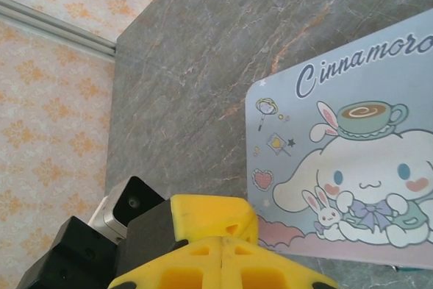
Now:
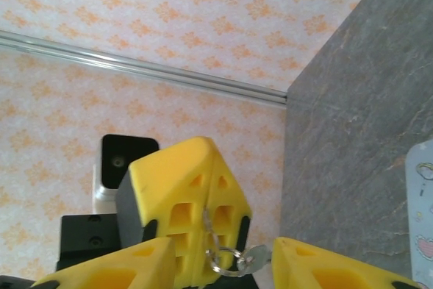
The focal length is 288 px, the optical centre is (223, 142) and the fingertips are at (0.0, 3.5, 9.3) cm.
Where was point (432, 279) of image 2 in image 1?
[266, 208]
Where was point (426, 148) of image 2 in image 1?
[265, 84]
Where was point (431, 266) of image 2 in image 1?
[266, 196]
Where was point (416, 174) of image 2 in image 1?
[255, 110]
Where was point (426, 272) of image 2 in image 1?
[261, 203]
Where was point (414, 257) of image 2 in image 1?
[251, 191]
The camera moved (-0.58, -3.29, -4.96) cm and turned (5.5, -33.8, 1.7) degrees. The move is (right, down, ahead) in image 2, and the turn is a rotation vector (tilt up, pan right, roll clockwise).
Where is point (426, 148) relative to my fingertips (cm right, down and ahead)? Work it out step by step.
Same point in image 1: (265, 84)
Lens distortion: small
Corrected for the turn = (265, 84) rotated by (-5.5, 33.8, -1.7) degrees = (478, 94)
Disparity in y = 94 - 148 = -54 px
Pixels from centre = 94 - 142 = -48 px
Depth = (focal length * move down - pixels from centre * move ahead) / disparity = (288 * (-3.29) - (-48) * (-4.96)) / (-54) = (-947.52 - 238.08) / (-54) = -1185.6 / (-54) = 22.0 cm
Right of the camera ≈ 15.7 cm
Down from the camera ≈ 0.5 cm
Offset = (right, down, depth) - fingertips = (15.7, 0.5, 22.0) - (0.0, 3.5, 9.3) = (15.7, -3.0, 12.7) cm
Would closing now pinch that exact spot? no
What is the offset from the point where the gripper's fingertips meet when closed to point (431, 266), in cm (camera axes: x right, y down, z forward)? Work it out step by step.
Same point in image 1: (266, 196)
Lens distortion: small
Corrected for the turn = (266, 196) rotated by (-5.5, 33.8, -1.7) degrees = (493, 245)
Disparity in x = 493 - 431 = 62 px
Pixels from centre = 493 - 223 = 270 px
Depth = (focal length * move right - pixels from centre * move ahead) / disparity = (288 * (-0.58) - 270 * (-4.96)) / 62 = (-167.04 - (-1339.2)) / 62 = 1172.16 / 62 = 18.9 cm
Right of the camera ≈ 13.8 cm
Down from the camera ≈ 8.2 cm
Offset = (right, down, depth) - fingertips = (13.8, 8.2, 18.9) - (0.0, 3.5, 9.3) = (13.8, 4.7, 9.6) cm
Would closing now pinch that exact spot? no
